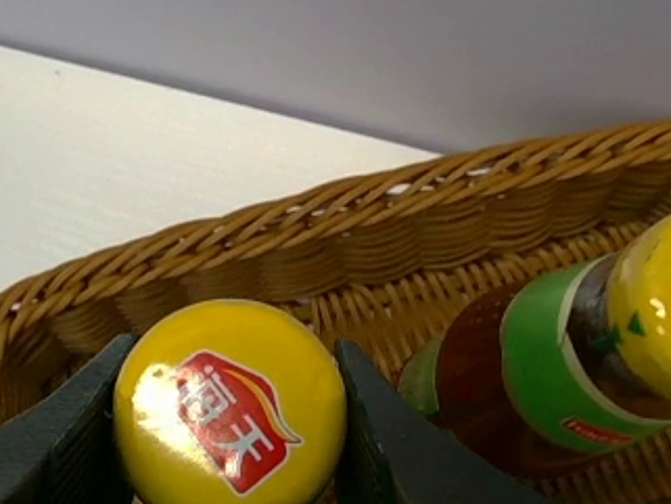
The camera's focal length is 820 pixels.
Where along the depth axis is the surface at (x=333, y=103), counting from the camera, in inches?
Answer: It's 13.6 in away.
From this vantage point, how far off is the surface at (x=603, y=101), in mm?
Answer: 305 mm or so.
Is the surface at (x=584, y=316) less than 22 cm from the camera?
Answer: Yes
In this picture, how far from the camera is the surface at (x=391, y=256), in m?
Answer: Somewhere near 0.307 m.
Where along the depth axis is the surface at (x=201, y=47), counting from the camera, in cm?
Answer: About 32.7 cm.
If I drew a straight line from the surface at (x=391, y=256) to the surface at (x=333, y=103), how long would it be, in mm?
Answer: roughly 77 mm
